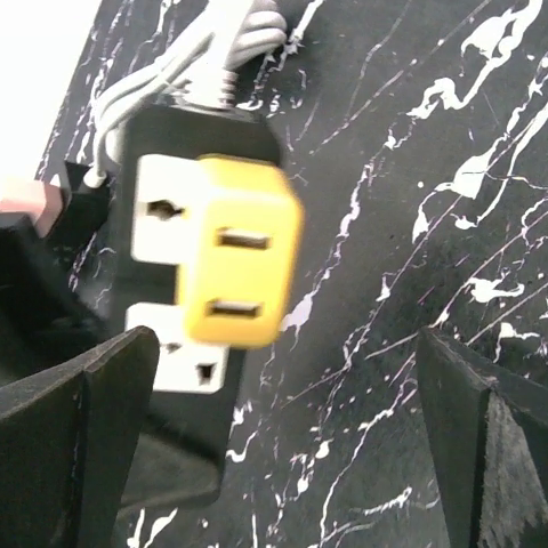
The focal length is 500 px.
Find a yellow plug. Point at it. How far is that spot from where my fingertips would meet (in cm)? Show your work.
Where the fingertips would meet: at (282, 337), depth: about 14.9 cm
Yellow plug: at (246, 216), depth: about 11.5 cm
Forward = object depth - fingertip depth = 11.5 - 14.9 = -3.4 cm
Right of the fingertips: about -0.7 cm
Down from the fingertips: about -3.2 cm
Distance = sqrt(forward^2 + right^2 + down^2) = sqrt((-3.4)^2 + (-0.7)^2 + (-3.2)^2) = 4.7 cm
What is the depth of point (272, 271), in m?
0.121
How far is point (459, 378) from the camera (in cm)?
10.7
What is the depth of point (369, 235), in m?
0.237
